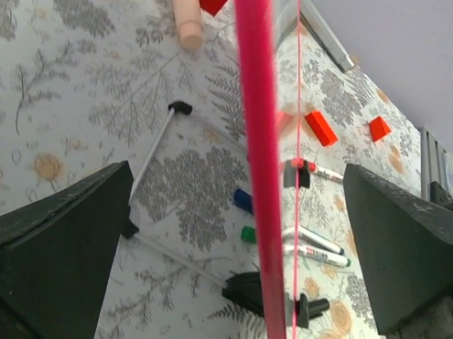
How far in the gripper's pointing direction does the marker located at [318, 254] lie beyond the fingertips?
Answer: The gripper's remaining advance to be level with the marker located at [318, 254] is 0.067 metres.
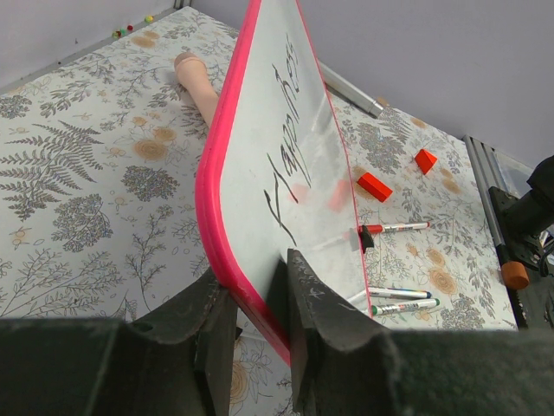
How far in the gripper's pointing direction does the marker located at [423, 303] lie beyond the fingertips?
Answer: The gripper's remaining advance to be level with the marker located at [423, 303] is 0.115 metres.
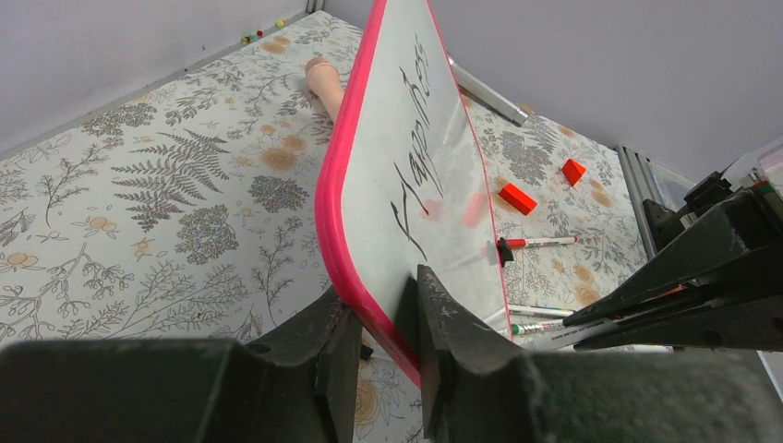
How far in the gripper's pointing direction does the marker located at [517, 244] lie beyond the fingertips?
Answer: The gripper's remaining advance to be level with the marker located at [517, 244] is 0.221 metres.
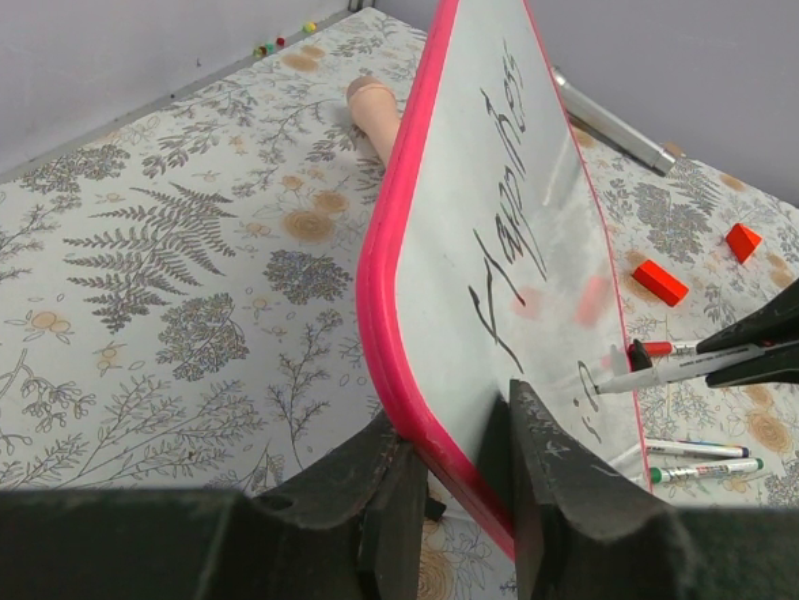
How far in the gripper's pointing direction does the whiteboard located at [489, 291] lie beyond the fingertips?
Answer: The gripper's remaining advance to be level with the whiteboard located at [489, 291] is 0.030 metres.
